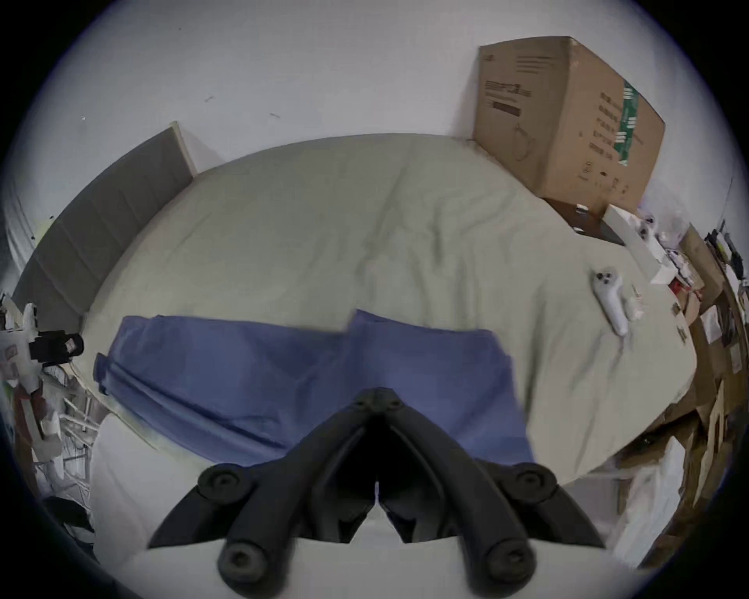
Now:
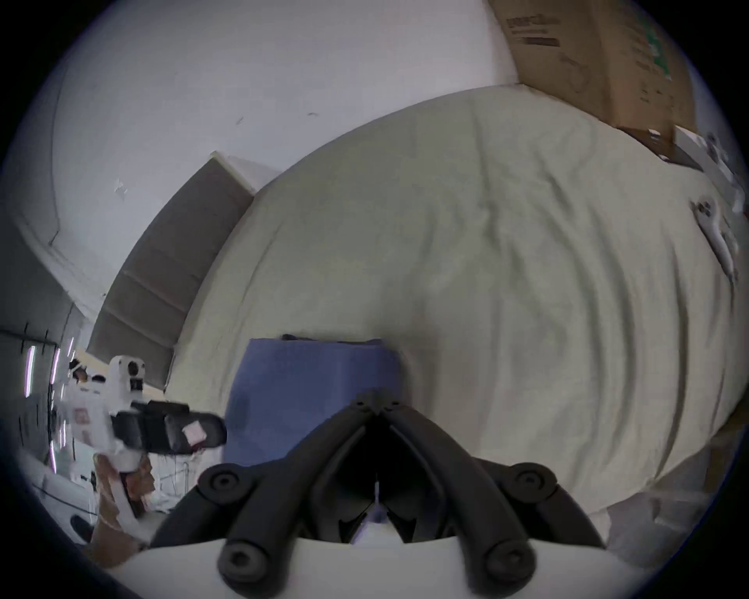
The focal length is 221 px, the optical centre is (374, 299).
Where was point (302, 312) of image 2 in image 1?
[199, 305]
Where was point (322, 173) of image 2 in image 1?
[257, 177]
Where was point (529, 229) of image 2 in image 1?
[395, 272]
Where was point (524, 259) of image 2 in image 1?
[379, 296]
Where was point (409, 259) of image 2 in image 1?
[290, 278]
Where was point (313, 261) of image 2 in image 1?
[219, 261]
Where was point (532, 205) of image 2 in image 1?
[407, 253]
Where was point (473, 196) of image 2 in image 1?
[362, 235]
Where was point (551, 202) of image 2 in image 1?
[426, 252]
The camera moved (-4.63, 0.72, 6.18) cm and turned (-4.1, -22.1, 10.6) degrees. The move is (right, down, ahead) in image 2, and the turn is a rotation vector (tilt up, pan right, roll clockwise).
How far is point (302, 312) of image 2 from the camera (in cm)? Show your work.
Match in image 1: (199, 305)
Lens distortion: too large to triangulate
Estimated depth ≈ 30.7 cm
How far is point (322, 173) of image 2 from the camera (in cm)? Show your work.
Match in image 1: (257, 177)
Lens distortion: too large to triangulate
Estimated depth ≈ 59.9 cm
